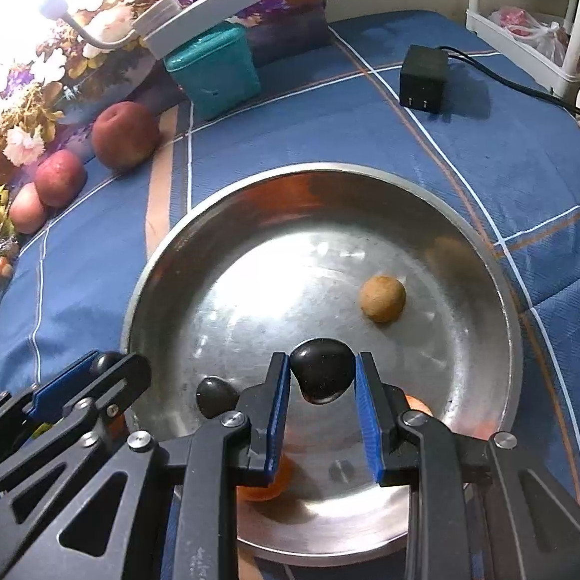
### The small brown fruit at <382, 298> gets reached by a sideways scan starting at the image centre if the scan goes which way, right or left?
right

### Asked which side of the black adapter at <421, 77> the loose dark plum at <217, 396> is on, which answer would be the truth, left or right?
left

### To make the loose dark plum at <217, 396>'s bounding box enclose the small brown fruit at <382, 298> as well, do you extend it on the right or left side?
right

